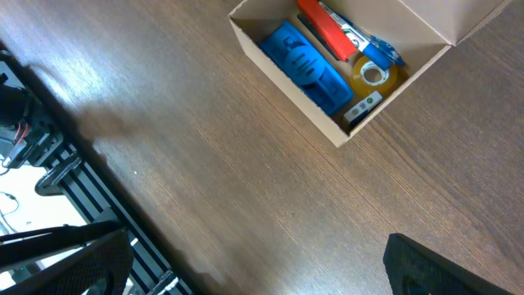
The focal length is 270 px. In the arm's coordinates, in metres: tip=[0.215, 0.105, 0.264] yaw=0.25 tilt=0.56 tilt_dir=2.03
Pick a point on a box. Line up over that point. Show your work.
Box: pixel (424, 25)
Where the gripper would land: (286, 195)
Offset right in the image: about 0.145 m
Offset up in the image: about 0.176 m
Image right, in the arm's axes = (cos(yaw), sin(yaw)) = (cos(0.25), sin(0.25)) = (0.969, 0.247)
Image up, in the arm's axes = (-sin(yaw), cos(yaw)) = (-0.247, 0.969)
Move = offset right * image right + offset up * image up = 0.145 * (0.969, 0.247) + 0.176 * (-0.247, 0.969) = (0.097, 0.206) m
Goal = tip + move = (0.215, 0.105) + (0.097, 0.206) = (0.312, 0.311) m
Distance to move = sqrt(0.097^2 + 0.206^2) = 0.228 m
Lined up already (within 0.02 m)? 0.228 >= 0.02, so no
